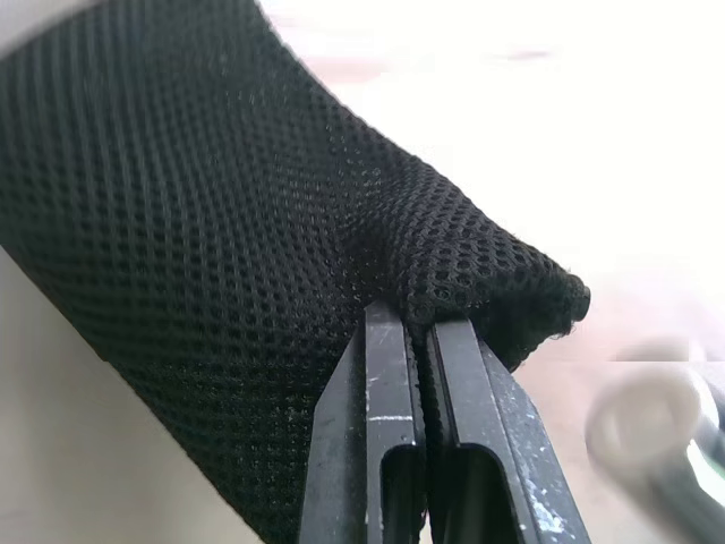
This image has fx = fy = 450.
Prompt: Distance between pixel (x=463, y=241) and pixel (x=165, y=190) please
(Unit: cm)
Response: roughly 7.1 centimeters

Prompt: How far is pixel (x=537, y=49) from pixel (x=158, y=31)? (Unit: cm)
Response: roughly 21.5 centimeters

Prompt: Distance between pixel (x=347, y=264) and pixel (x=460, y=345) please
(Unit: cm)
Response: roughly 4.4 centimeters

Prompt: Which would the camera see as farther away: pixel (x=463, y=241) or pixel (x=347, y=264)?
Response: pixel (x=347, y=264)

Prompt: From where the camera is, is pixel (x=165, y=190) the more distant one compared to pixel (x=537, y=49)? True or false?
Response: false

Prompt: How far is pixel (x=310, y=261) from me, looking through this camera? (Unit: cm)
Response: roughly 10.9 centimeters

